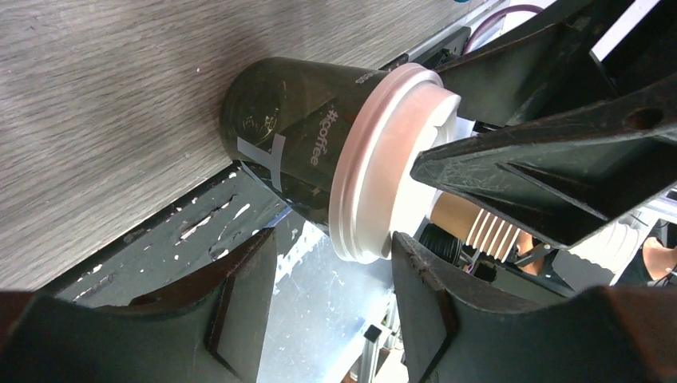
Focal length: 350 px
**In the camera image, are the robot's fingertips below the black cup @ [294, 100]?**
yes

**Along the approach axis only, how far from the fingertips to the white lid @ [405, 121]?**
1.8 cm

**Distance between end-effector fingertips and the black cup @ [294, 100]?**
6.1 cm

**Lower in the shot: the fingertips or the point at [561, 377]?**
the point at [561, 377]

